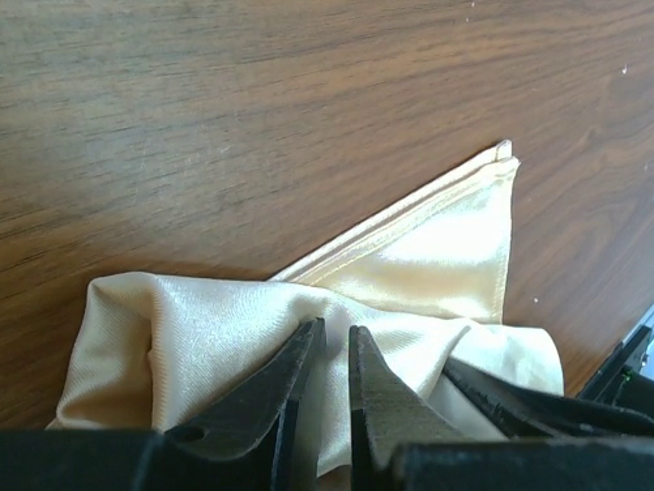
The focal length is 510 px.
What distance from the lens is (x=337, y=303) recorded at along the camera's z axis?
0.162m

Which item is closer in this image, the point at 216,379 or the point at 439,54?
the point at 216,379

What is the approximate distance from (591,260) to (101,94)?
0.340 meters

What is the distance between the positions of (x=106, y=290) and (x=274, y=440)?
0.056 metres

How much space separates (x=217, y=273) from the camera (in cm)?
13.2

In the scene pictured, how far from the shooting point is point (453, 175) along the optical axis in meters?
0.190

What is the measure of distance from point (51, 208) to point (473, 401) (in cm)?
14.3

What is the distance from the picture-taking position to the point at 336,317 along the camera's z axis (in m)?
0.162

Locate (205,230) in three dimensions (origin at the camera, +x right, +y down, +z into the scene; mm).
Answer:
(-29, -4, 126)

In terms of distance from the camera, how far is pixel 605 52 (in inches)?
9.89

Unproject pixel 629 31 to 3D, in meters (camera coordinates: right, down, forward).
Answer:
(0.165, -0.117, 0.265)

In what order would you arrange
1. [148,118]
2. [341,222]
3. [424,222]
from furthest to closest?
1. [424,222]
2. [341,222]
3. [148,118]

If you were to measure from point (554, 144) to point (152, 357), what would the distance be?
0.210 metres

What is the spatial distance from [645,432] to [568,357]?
0.762 feet

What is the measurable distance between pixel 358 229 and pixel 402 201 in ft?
0.071

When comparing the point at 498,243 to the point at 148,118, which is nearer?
the point at 148,118

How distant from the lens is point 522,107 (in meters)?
0.211

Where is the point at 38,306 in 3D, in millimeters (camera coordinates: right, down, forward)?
(-57, 12, 105)

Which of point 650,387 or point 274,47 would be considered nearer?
point 274,47

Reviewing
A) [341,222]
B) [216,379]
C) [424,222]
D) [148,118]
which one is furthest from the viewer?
[424,222]

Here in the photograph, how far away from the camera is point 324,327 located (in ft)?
0.494

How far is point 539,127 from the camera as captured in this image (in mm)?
227

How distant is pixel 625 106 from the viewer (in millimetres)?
296
